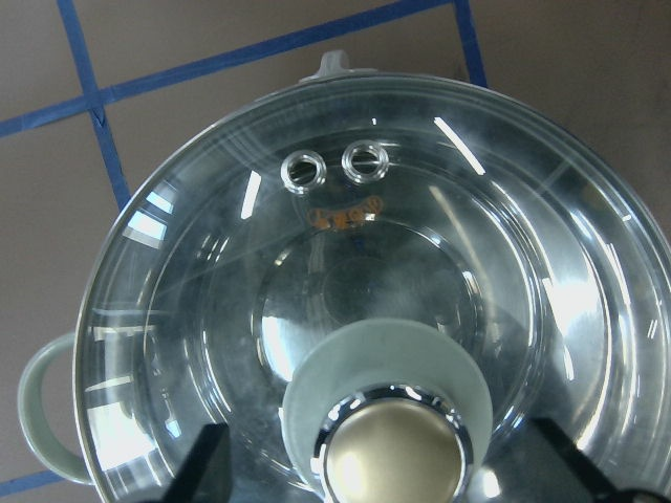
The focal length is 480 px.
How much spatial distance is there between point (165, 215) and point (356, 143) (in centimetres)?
8.1

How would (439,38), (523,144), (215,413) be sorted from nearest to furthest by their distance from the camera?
1. (523,144)
2. (215,413)
3. (439,38)

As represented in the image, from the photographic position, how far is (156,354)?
213 millimetres

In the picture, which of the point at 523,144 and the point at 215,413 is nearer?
the point at 523,144

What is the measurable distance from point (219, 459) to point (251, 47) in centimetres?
25.3

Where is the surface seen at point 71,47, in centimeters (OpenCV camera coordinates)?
(-17.2, -12.8, 30.6)

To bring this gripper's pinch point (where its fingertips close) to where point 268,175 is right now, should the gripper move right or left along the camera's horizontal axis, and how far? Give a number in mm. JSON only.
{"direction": "left", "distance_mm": 41}

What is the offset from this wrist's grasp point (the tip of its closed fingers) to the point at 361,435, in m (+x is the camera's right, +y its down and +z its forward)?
(-0.006, -0.011, -0.032)

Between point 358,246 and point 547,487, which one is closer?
point 547,487

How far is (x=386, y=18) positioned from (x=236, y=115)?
6.74 inches

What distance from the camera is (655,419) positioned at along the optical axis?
193 millimetres

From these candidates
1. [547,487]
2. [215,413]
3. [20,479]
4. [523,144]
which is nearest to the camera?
[547,487]

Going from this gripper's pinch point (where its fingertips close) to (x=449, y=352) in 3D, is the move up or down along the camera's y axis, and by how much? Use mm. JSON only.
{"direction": "up", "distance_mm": 27}

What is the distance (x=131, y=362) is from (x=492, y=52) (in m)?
0.269

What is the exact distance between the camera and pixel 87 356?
0.607 ft

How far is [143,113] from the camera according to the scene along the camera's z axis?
310mm

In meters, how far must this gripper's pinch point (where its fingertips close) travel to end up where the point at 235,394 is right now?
0.122

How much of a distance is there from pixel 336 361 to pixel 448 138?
0.334 ft

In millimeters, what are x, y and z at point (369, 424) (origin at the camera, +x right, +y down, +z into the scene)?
(7, 47, 128)

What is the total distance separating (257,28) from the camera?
0.996 ft

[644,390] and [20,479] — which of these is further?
[20,479]

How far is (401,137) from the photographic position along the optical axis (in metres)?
0.196

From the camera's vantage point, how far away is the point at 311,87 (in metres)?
0.177

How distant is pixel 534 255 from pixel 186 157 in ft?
0.528

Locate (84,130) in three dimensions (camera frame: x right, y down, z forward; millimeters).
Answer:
(-166, -76, 312)

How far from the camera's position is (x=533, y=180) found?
195 mm

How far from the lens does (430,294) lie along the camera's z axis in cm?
27.2
